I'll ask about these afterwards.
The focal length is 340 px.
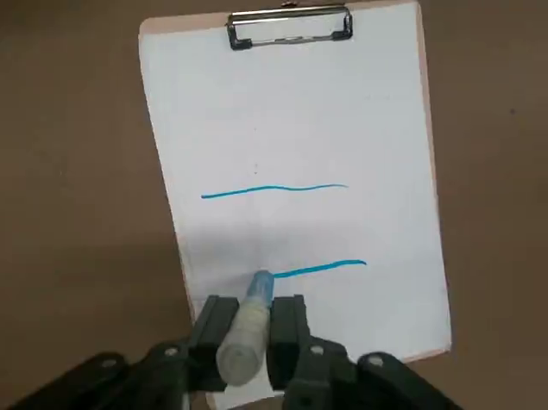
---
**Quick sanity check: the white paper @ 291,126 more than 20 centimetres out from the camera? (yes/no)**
Yes

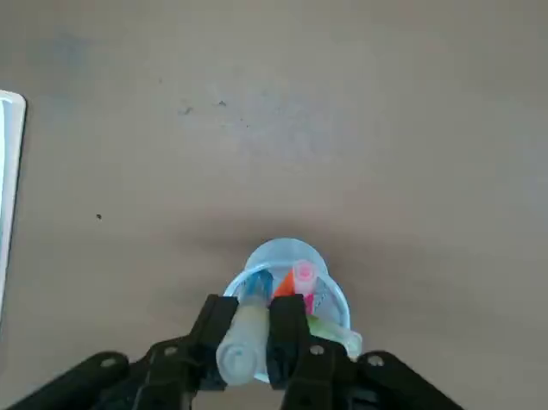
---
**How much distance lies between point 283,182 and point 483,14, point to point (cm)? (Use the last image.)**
22.9 centimetres

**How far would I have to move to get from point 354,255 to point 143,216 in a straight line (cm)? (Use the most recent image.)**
20.4 centimetres

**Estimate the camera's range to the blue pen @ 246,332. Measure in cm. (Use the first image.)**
11.2 centimetres

